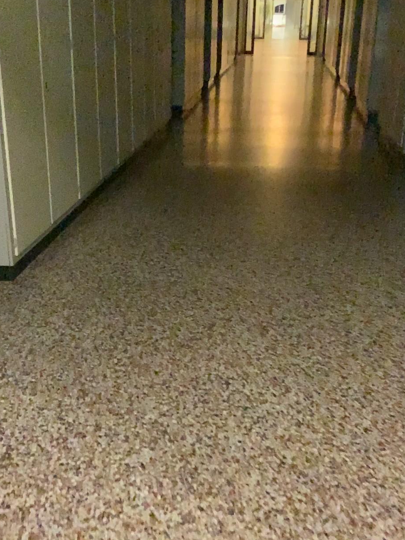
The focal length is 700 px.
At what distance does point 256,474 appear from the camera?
7.36ft

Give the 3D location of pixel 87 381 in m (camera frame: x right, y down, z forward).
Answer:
(-0.46, 0.45, 2.79)

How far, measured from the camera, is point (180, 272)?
4.01 m

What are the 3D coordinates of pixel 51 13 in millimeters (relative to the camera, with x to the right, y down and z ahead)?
(-884, -1493, 4196)

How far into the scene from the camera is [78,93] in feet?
15.7

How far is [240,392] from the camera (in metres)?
2.74

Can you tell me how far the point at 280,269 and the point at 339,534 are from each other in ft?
7.36

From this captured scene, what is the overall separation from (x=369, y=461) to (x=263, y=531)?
52 cm

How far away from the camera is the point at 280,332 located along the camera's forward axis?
3.26m

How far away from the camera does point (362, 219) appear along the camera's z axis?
504 cm

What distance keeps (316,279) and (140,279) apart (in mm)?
978

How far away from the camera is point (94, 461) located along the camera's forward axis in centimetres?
229

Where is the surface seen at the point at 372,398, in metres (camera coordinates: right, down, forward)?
(0.66, 0.50, 2.71)

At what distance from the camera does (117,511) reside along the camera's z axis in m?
2.06

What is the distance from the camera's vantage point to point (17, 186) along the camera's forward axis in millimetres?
3799

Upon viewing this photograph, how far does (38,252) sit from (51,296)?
0.70 m
